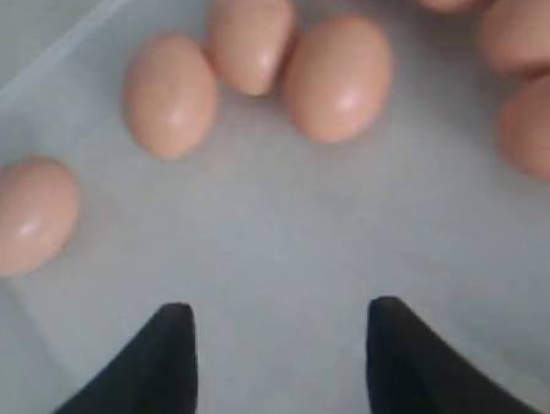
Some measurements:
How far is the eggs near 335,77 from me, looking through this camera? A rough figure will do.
24 cm.
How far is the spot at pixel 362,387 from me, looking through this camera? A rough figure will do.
25 cm.
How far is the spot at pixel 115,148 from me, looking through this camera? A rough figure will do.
30 cm.
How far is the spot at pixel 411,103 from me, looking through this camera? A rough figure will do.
27 cm.
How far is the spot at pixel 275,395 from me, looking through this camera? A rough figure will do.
26 cm.
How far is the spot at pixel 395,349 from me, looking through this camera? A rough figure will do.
10 cm.
